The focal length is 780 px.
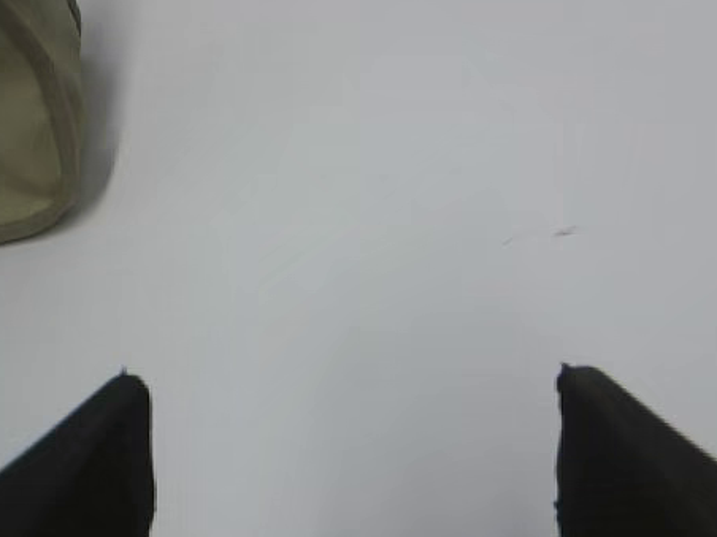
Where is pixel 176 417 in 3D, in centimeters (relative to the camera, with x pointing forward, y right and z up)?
(34.5, -8.0, -6.6)

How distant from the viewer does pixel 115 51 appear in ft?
1.56

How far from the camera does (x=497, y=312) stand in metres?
0.36

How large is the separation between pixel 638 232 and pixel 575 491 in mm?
298

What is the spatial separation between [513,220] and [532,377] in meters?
0.09

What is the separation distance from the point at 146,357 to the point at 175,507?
0.240ft

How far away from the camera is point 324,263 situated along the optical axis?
38.3 centimetres

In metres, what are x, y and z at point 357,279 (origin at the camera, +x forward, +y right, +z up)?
(0.377, 0.000, -0.005)

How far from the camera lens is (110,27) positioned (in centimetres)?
48.8

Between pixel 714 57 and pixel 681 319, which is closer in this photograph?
pixel 681 319

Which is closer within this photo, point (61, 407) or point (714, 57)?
point (61, 407)

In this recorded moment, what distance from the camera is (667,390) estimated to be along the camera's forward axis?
0.34 meters

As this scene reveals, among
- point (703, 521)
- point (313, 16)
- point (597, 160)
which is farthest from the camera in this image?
point (313, 16)

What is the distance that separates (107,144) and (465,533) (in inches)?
11.11

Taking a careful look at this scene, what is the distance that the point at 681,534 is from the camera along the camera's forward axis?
0.08 meters

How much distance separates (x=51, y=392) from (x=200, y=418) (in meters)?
0.07

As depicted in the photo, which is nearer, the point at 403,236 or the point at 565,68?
the point at 403,236

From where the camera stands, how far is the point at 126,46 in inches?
18.84

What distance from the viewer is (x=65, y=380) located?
1.175ft

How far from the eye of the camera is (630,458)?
9.1 cm

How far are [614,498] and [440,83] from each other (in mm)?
378

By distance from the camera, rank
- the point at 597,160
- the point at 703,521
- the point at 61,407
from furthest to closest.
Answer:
the point at 597,160 → the point at 61,407 → the point at 703,521

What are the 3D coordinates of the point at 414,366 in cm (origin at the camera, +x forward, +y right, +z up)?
(35.0, 2.5, -4.4)
